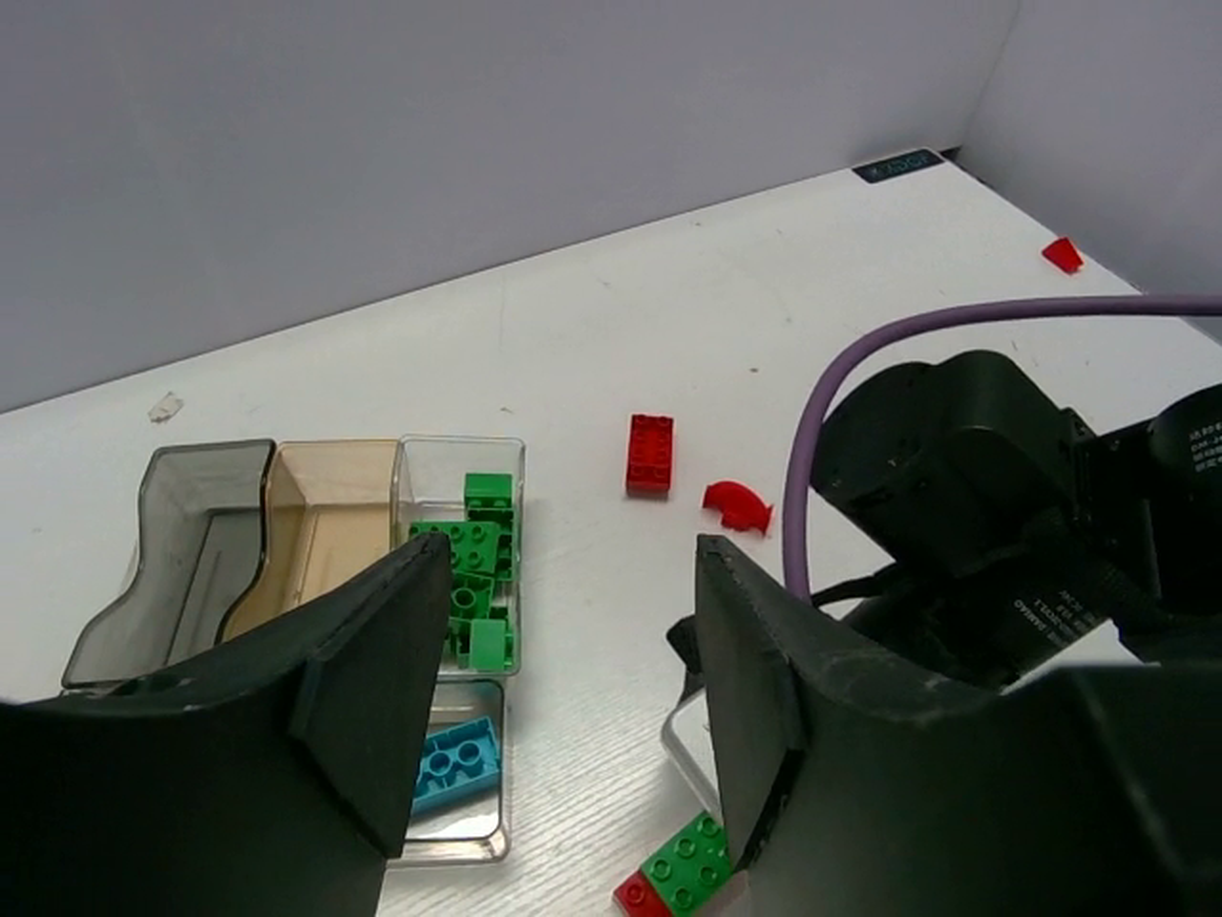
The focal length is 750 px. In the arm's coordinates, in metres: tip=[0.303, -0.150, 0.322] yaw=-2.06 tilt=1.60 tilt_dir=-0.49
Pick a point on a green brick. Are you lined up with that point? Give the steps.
Green brick: at (690, 868)
Going straight down, the gripper lands at: (568, 892)
Error right in the picture ≈ 0.059 m
Error up in the picture ≈ 0.006 m
Picture right, in the arm's axes = (cos(yaw), sin(yaw)) = (cos(-2.06), sin(-2.06)) = (-0.470, -0.883)
Picture up, in the arm's axes = (-sin(yaw), cos(yaw)) = (0.883, -0.470)
Move = error right * picture right + error up * picture up = 0.059 * (-0.470, -0.883) + 0.006 * (0.883, -0.470) = (-0.022, -0.055) m
New position = tip + move = (0.303, -0.150) + (-0.022, -0.055) = (0.281, -0.205) m
Length of the move = sqrt((-0.022)^2 + (-0.055)^2) = 0.059 m
Lined up (within 0.02 m)? 0.059 >= 0.02, so no
